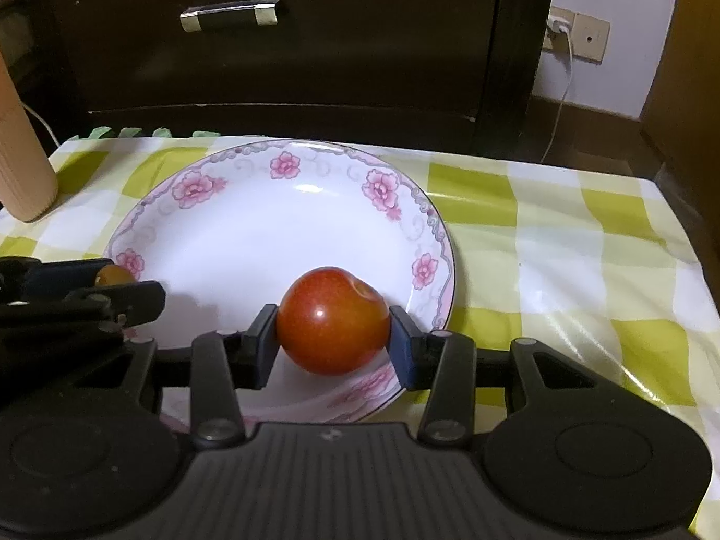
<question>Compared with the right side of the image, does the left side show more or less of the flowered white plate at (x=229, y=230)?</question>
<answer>More</answer>
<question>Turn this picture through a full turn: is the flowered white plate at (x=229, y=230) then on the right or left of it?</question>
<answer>Left</answer>
